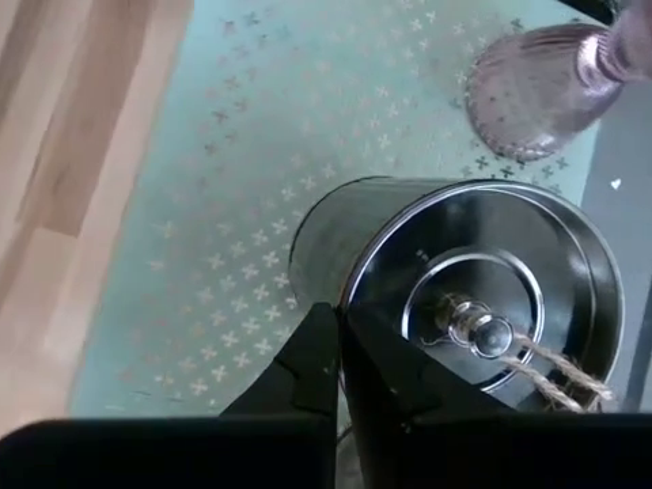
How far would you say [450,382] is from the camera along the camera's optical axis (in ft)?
0.221

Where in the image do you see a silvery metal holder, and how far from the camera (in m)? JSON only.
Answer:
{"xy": [472, 291], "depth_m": 0.117}

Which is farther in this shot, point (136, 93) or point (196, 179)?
point (136, 93)

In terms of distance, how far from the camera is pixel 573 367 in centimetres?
12.2

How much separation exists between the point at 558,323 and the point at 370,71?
150 mm

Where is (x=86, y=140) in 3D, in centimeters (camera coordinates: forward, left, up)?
(31.9, 18.0, 7.8)

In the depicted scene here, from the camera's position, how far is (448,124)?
234mm

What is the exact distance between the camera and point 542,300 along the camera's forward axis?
4.86 inches

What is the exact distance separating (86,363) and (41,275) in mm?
169

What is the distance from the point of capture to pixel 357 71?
0.717 ft

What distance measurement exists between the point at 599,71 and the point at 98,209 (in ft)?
1.047

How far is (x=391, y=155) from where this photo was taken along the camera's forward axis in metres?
0.224

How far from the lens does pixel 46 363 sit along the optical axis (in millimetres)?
310

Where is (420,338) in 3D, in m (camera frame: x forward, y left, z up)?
(0.115, -0.024, -0.024)

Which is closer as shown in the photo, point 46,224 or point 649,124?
point 46,224

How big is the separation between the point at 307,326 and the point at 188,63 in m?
0.154

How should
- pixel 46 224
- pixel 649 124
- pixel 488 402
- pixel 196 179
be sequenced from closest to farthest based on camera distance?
pixel 488 402 → pixel 196 179 → pixel 46 224 → pixel 649 124

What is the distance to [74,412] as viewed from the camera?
17.9 centimetres
